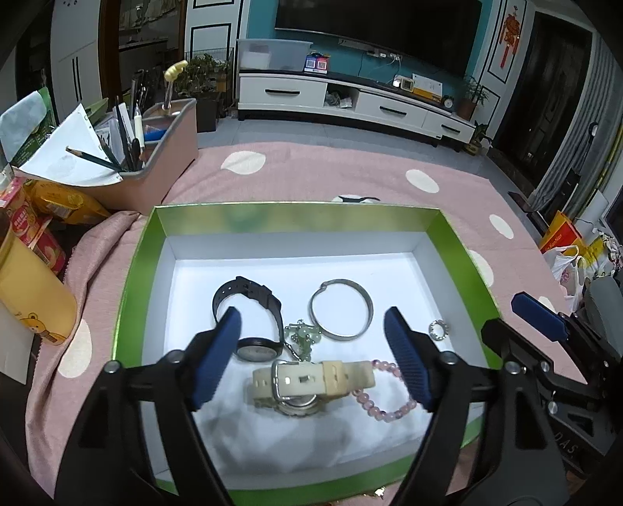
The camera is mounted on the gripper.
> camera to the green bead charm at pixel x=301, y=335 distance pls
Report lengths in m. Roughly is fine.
0.19 metres
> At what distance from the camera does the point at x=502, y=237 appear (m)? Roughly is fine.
0.35 metres
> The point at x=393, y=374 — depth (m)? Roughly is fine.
0.18 metres
